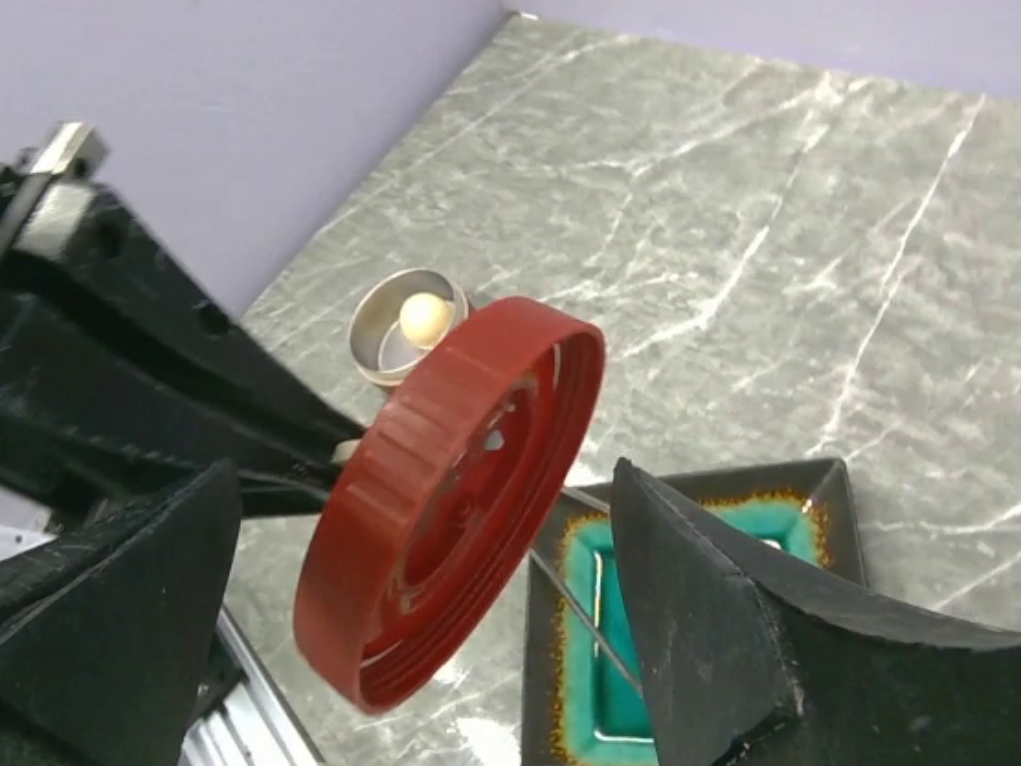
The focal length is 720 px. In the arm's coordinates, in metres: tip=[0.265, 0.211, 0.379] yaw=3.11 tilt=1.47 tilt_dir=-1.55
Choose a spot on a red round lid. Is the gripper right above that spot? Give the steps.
Red round lid: at (410, 515)
Where the gripper would land: (733, 730)
Gap right in the image ≈ -0.002 m
Gap up in the image ≈ -0.008 m, after correcting for the viewing angle (in raw pixels, the point is above the landing spot)
Image right, in the arm's axes = (cos(yaw), sin(yaw)) = (cos(3.11), sin(3.11)) = (-1.000, 0.032)
Image up, in the arm's axes = (-sin(yaw), cos(yaw)) = (-0.032, -1.000)
Move = gap right × image right + gap up × image up = -0.002 × (-1.000, 0.032) + (-0.008) × (-0.032, -1.000) = (0.002, 0.008) m
Goal = tip + move = (0.265, 0.211) + (0.002, 0.008) = (0.267, 0.219) m
Length of the move = √(0.002² + 0.008²) = 0.008 m
Lined up (within 0.02 m)? 0.008 < 0.02, so yes
